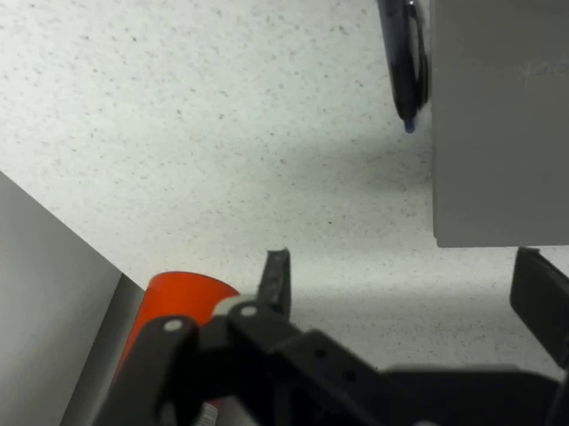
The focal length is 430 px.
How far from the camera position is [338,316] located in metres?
0.384

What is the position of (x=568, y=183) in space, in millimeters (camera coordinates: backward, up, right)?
(-188, 14, 128)

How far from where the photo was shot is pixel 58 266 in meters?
0.390

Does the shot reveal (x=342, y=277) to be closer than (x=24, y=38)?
No

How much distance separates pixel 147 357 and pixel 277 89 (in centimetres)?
13.5

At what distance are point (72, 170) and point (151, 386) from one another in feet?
0.711

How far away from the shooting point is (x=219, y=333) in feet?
0.383

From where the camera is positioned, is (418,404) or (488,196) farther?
(488,196)

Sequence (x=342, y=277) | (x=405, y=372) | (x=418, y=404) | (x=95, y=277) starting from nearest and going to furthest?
(x=418, y=404) → (x=405, y=372) → (x=342, y=277) → (x=95, y=277)

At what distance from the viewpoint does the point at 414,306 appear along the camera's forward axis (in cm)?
35.0

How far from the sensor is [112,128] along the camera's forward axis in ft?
0.780

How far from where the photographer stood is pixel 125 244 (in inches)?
13.28

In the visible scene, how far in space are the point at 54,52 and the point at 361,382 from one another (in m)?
0.199

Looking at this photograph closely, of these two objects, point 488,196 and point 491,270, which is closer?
point 488,196

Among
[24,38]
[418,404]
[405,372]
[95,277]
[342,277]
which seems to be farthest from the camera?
[95,277]

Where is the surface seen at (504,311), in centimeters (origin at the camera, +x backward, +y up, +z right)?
(-33.1, -7.8, 17.4)

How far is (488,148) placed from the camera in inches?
7.12

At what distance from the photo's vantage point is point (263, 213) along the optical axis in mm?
277

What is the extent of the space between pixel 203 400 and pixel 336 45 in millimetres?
138

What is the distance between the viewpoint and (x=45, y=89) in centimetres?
22.3

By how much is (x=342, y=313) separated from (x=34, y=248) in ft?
0.852

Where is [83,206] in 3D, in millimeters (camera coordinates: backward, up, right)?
(-305, 4, -135)
